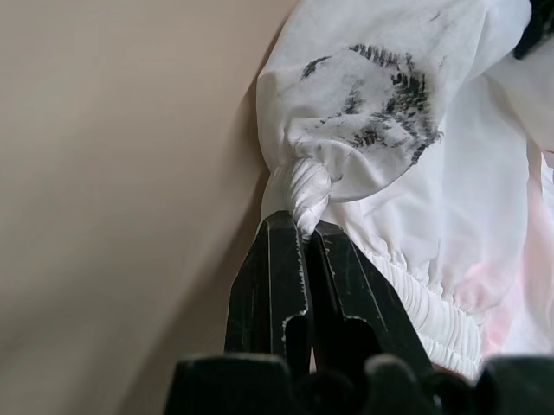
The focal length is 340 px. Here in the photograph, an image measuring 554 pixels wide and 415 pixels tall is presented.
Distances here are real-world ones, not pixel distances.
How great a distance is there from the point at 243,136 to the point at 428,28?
75 millimetres

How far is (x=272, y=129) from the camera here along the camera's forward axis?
10.7 cm

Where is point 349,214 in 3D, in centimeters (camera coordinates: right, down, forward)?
(2.5, 0.3, 11.5)

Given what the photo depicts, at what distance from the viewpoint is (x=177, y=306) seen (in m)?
0.117

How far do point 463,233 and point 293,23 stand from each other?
133mm

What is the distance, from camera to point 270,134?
0.352 feet

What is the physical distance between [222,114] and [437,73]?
7.6 centimetres

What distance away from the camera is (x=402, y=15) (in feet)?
0.383

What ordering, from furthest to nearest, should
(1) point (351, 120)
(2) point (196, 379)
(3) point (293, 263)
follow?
(1) point (351, 120) > (3) point (293, 263) > (2) point (196, 379)

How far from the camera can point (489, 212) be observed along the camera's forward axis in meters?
0.192

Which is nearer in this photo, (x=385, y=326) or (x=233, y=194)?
(x=385, y=326)

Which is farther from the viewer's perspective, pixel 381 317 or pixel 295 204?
pixel 295 204

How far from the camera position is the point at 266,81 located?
0.110 metres

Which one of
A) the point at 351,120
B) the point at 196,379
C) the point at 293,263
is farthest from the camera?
the point at 351,120

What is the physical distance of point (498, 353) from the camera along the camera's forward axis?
16.8cm

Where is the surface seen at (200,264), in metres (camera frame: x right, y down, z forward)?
(-0.027, 0.021, 0.122)

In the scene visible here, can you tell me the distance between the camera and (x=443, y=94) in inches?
4.33

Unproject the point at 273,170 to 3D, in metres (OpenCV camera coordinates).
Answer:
(0.000, -0.011, 0.108)

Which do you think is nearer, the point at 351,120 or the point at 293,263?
the point at 293,263

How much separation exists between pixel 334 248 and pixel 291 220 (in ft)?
0.053

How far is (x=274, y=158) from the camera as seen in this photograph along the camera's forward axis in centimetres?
10.8

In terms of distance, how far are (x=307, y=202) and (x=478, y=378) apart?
0.054 metres
